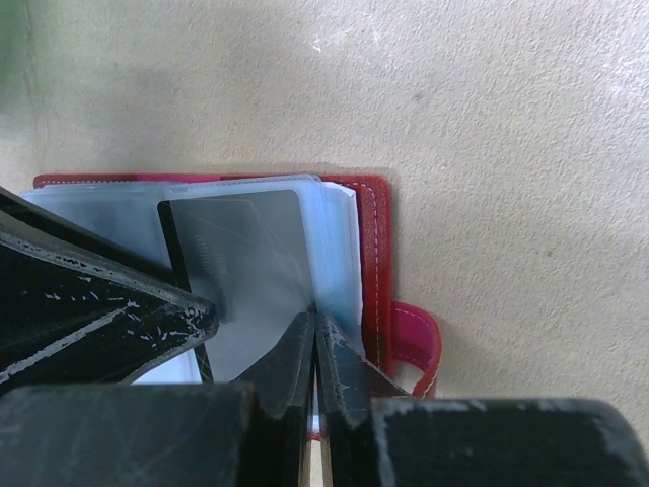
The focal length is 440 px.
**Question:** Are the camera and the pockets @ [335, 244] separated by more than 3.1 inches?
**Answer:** yes

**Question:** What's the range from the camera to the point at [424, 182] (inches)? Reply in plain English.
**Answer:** 5 inches or so.

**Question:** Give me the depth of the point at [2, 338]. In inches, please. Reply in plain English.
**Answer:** 4 inches.

